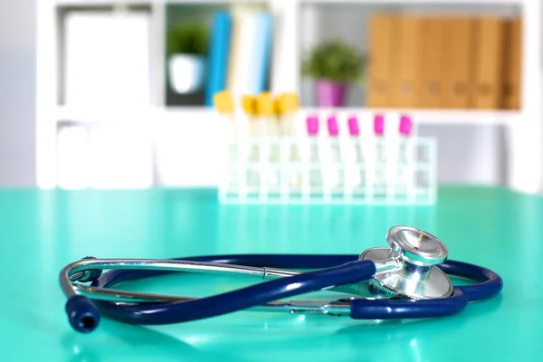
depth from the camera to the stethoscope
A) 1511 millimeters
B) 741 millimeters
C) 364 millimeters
B) 741 millimeters
